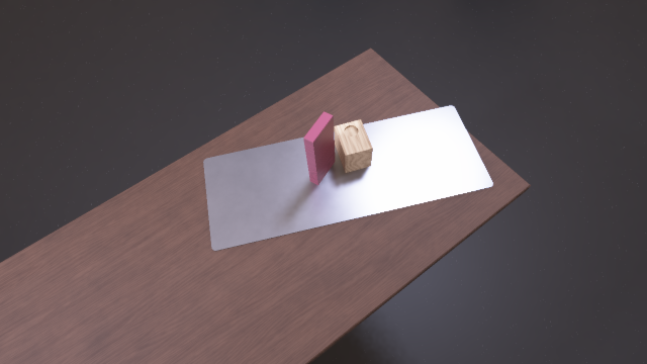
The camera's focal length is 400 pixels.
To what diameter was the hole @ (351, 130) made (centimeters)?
~2.9 centimeters
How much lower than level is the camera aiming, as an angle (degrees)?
~61°
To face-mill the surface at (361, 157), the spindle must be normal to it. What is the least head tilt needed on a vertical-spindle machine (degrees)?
~89°
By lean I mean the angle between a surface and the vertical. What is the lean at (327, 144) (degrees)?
~0°
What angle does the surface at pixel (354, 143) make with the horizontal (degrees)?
~0°
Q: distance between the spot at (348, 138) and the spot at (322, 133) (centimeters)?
~10.2 centimeters
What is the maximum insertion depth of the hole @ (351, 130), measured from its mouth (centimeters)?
~0.6 centimeters
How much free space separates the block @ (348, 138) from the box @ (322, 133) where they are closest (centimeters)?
~1.2 centimeters
